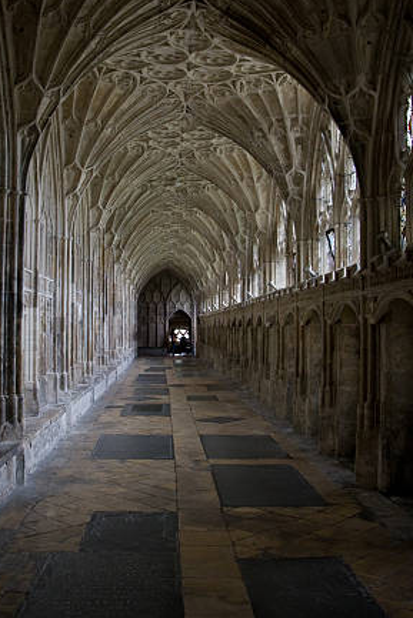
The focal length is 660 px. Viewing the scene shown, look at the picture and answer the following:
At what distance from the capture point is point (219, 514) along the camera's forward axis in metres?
8.07

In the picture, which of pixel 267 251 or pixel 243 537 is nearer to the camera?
pixel 243 537

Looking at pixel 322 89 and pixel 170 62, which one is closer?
pixel 322 89

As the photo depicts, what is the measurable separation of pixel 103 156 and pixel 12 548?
12968 mm

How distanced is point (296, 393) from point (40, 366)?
5.76 meters

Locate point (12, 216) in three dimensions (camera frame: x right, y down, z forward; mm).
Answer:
(-3200, -1529, 10646)

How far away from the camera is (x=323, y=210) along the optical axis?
1542cm

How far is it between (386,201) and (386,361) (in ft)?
8.58

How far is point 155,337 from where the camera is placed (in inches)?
2368

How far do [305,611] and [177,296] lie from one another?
55130 mm

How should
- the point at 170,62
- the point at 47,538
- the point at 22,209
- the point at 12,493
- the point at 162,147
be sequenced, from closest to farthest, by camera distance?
the point at 47,538
the point at 12,493
the point at 22,209
the point at 170,62
the point at 162,147

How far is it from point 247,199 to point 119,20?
40.7 ft

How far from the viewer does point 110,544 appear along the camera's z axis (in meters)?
6.89

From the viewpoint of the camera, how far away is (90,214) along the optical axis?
22435mm

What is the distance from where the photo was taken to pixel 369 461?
32.2ft

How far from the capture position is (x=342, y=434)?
38.8 ft

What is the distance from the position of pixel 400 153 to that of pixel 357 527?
565cm

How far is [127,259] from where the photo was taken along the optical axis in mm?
38528

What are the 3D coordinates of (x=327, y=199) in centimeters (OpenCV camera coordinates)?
(280, -255, 1522)

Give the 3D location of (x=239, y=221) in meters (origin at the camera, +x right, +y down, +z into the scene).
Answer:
(1.33, -3.55, 26.69)

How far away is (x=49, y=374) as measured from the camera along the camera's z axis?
1529cm

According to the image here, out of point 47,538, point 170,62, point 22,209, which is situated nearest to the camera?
point 47,538
